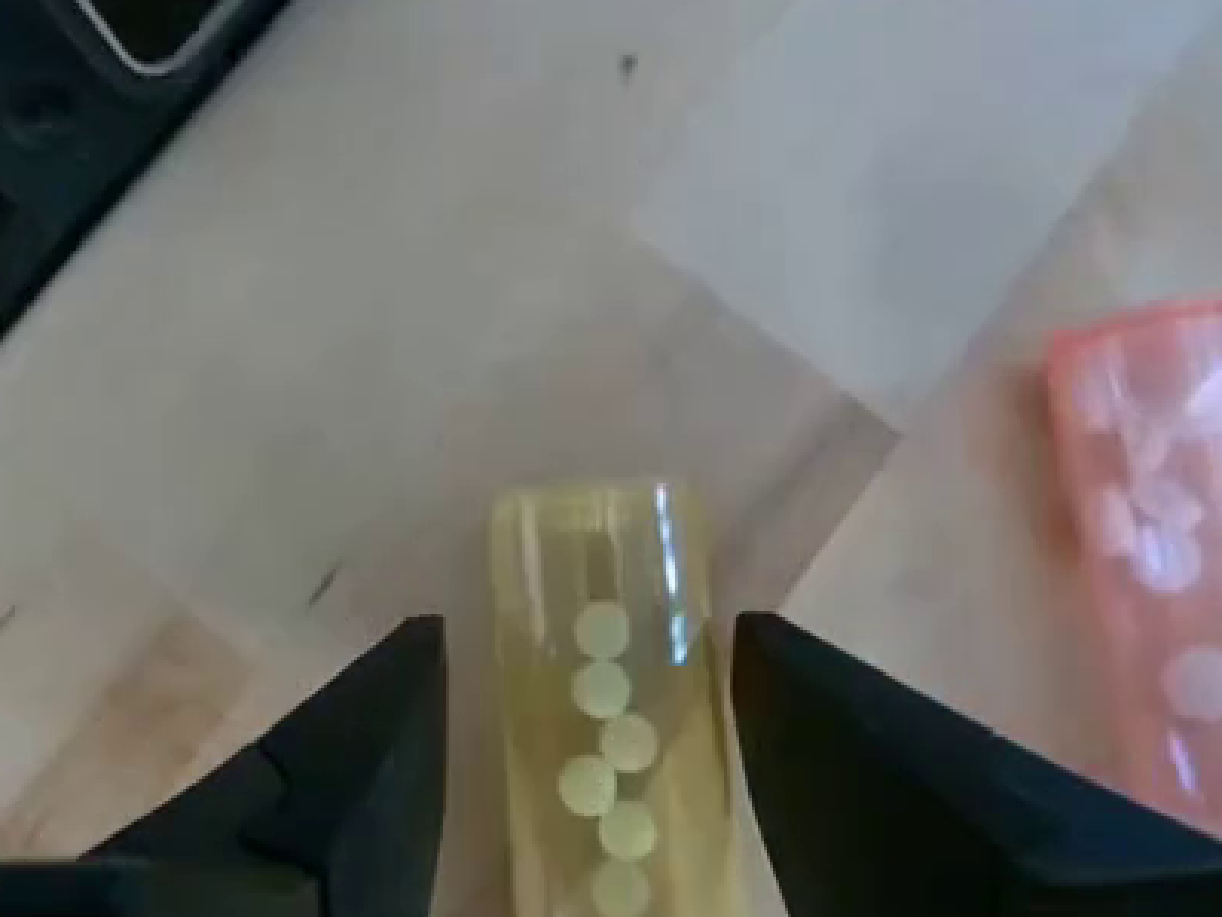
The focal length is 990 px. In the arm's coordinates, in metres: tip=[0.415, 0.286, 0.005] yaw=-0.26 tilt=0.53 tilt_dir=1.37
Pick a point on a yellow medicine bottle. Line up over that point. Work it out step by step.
Yellow medicine bottle: pixel (600, 735)
Spot straight below the gripper: (605, 652)
Gap right in the image ≈ -0.001 m
Gap up in the image ≈ -0.009 m
Image right, in the arm's axes = (cos(yaw), sin(yaw)) = (cos(-0.26), sin(-0.26)) = (0.966, -0.257)
Image up, in the arm's axes = (-sin(yaw), cos(yaw)) = (0.257, 0.966)
Move = gap right × image right + gap up × image up = -0.001 × (0.966, -0.257) + (-0.009) × (0.257, 0.966) = (-0.003, -0.008) m
Goal = tip + move = (0.415, 0.286) + (-0.003, -0.008) = (0.412, 0.278) m
Length of the move = √((-0.003)² + (-0.008)²) = 0.009 m
Lined up already (within 0.02 m)? 0.009 < 0.02, so yes
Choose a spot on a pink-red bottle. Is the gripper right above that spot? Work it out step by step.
Pink-red bottle: pixel (1180, 579)
Spot straight below the gripper: (605, 652)
Gap right in the image ≈ 0.066 m
Gap up in the image ≈ 0.009 m
Image right, in the arm's axes = (cos(yaw), sin(yaw)) = (cos(-0.26), sin(-0.26)) = (0.966, -0.257)
Image up, in the arm's axes = (-sin(yaw), cos(yaw)) = (0.257, 0.966)
Move = gap right × image right + gap up × image up = 0.066 × (0.966, -0.257) + 0.009 × (0.257, 0.966) = (0.066, -0.008) m
Goal = tip + move = (0.415, 0.286) + (0.066, -0.008) = (0.481, 0.278) m
Length of the move = √(0.066² + (-0.008)²) = 0.066 m
Lined up (within 0.02 m)? 0.066 ≥ 0.02, so no
